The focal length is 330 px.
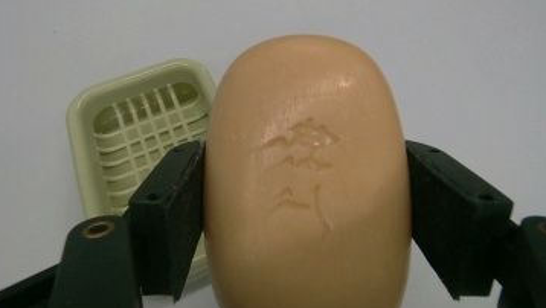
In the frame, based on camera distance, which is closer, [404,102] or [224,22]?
[404,102]

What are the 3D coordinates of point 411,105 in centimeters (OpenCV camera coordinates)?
(9.3, -3.3, 22.4)

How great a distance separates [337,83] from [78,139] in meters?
0.152

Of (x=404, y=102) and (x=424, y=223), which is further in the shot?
(x=404, y=102)

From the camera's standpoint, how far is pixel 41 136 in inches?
8.30

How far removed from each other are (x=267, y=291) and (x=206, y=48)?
20.8 centimetres

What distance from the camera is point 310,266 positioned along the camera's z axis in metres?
0.075

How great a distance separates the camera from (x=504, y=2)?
0.882 feet

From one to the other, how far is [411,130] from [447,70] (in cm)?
6.1

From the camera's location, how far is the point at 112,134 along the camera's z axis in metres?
0.192

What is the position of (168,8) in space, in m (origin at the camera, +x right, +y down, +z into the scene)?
(-0.085, -0.118, 0.262)

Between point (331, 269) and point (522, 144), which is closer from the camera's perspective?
point (331, 269)

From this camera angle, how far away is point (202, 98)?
20.0 cm

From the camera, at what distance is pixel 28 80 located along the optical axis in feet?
0.755

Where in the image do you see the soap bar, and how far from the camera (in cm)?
(308, 183), 7.7 cm

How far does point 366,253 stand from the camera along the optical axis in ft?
0.251

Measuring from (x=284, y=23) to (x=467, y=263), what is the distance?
226 mm

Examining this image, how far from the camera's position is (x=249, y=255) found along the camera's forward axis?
0.076 metres
